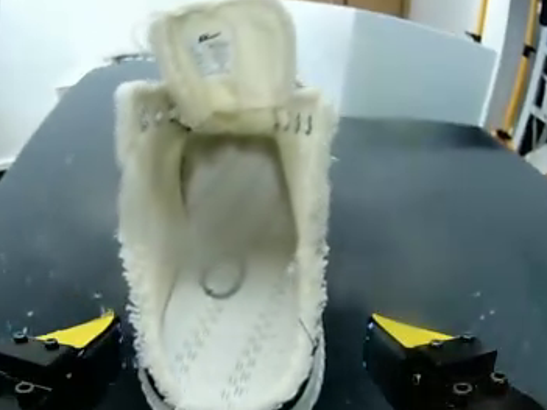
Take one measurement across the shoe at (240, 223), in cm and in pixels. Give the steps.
Physical span ≈ 8.0 cm
Edges: (119, 223), (326, 223)
Span in the image = 326 - 119 = 207 px
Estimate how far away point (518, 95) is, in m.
1.351
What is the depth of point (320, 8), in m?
0.399
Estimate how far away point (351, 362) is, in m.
0.140
